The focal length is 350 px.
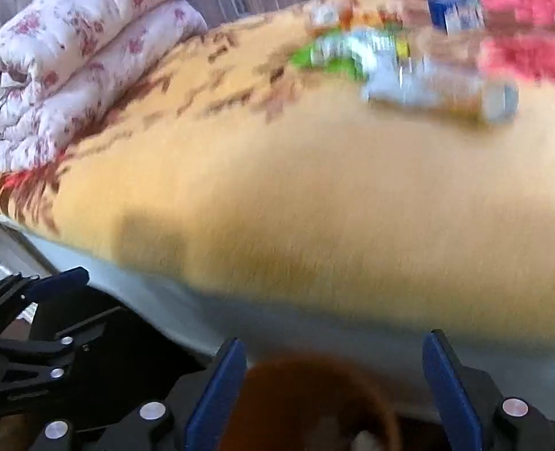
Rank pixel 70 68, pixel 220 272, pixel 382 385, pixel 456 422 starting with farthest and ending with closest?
pixel 70 68 > pixel 382 385 > pixel 220 272 > pixel 456 422

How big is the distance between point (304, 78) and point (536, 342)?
0.378 m

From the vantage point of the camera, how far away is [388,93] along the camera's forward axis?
300 mm

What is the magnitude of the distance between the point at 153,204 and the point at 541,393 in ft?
1.338

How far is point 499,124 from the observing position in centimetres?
22.9

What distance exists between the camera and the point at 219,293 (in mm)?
253

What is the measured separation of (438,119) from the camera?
0.260m

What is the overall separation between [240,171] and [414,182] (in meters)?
0.128

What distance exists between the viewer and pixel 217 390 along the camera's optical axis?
0.087 metres

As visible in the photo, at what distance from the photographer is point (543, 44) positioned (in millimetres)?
326

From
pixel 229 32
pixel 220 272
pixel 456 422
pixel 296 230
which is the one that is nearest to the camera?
pixel 456 422

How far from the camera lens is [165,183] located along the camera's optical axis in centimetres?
30.3

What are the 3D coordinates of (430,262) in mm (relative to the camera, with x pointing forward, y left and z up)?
(166, -77, -18)

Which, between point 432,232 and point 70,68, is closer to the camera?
point 432,232

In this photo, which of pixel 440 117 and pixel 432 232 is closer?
pixel 432 232

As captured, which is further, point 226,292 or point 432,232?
point 226,292

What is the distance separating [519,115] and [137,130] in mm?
458

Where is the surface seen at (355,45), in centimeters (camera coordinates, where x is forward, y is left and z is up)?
(35.0, -7.9, 20.2)

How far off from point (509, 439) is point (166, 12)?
0.914m

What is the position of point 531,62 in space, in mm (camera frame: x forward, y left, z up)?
(304, -288, 205)

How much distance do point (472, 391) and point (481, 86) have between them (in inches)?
9.02

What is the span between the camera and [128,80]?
636mm

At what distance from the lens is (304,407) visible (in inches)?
20.00
